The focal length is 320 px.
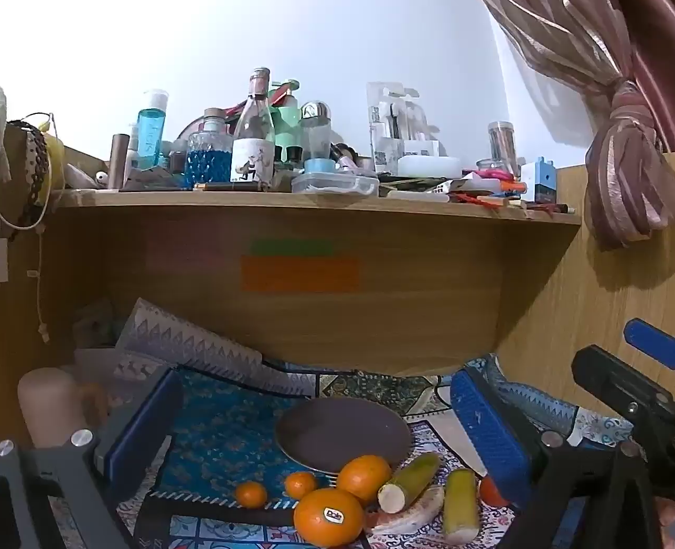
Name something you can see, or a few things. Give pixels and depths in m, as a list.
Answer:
- dark round plate (343, 432): 0.439 m
- rolled patterned mat (191, 342): 0.380 m

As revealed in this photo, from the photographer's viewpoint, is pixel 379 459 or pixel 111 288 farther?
pixel 111 288

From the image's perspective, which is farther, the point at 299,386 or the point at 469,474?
the point at 299,386

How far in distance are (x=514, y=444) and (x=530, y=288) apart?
55.6cm

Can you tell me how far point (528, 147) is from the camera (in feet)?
1.82

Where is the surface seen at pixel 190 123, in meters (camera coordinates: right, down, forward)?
(-0.256, -0.268, 0.481)

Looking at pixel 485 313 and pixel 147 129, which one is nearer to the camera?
pixel 147 129

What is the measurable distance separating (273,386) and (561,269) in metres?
0.52

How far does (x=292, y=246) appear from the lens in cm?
53.4

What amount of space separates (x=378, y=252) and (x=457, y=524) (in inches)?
17.34

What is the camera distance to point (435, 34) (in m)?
0.54

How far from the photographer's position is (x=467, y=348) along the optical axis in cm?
62.2

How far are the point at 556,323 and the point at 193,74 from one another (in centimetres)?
78.1

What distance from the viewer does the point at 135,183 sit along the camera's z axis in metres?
0.30

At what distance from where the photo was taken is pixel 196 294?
0.51 m

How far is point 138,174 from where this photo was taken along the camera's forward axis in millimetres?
305

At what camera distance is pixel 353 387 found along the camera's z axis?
567 mm

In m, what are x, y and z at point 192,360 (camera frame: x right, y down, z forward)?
(-0.190, 0.114, 0.385)
